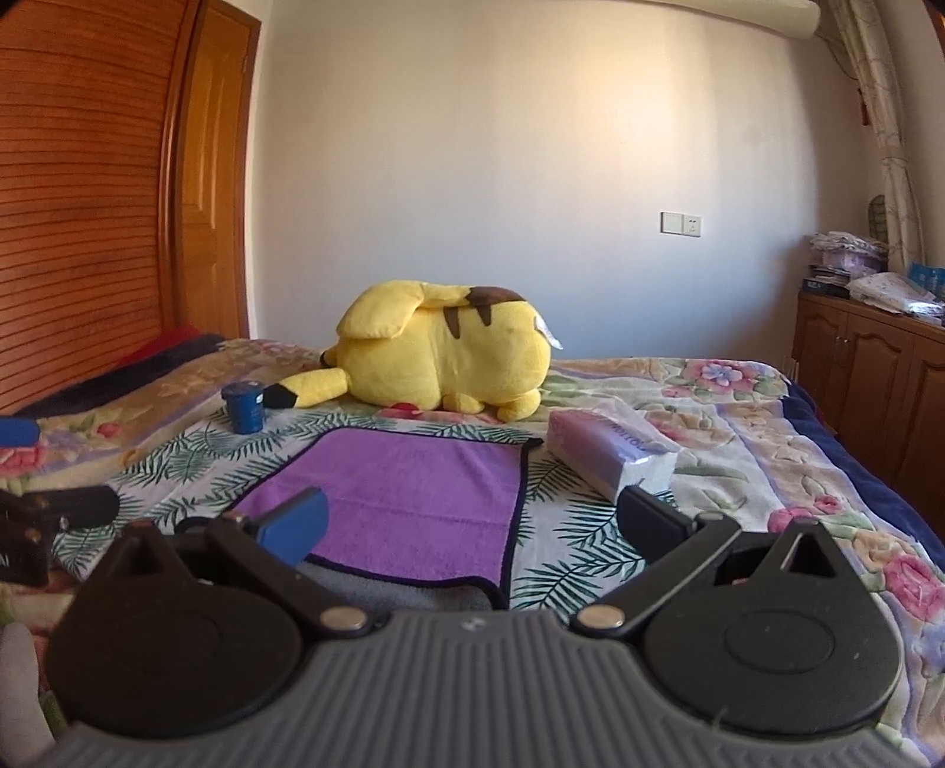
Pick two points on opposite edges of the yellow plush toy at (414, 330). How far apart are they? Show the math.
Actual size ≈ 21.0 cm
Edges: (410, 403), (417, 281)
Size in pixels = √((417 - 410)² + (403 - 281)²) = 122 px
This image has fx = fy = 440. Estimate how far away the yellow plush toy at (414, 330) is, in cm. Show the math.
Depth = focal length · actual size / size in pixels = 440 · 21.0 / 122 = 75.7 cm
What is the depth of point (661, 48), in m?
1.245
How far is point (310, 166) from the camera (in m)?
1.637
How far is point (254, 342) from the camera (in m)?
1.022
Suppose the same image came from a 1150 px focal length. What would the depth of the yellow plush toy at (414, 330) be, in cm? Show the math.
Depth = focal length · actual size / size in pixels = 1150 · 21.0 / 122 = 198.0 cm
